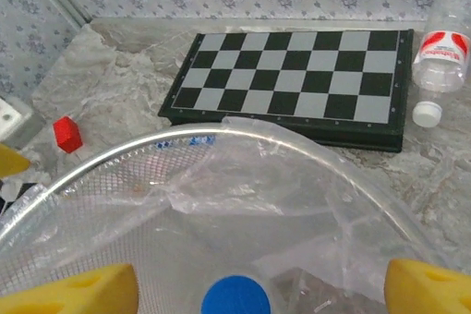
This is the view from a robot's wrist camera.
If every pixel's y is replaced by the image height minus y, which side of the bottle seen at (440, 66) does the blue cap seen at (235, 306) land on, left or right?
left
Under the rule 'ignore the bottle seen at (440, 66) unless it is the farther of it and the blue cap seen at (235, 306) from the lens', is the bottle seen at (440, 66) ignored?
no
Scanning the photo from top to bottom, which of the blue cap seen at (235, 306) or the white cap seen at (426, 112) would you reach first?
the white cap
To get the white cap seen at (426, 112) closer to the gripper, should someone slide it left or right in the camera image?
left
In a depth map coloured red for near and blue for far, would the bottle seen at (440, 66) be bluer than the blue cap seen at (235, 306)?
yes
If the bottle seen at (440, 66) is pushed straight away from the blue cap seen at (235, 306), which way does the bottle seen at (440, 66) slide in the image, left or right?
right
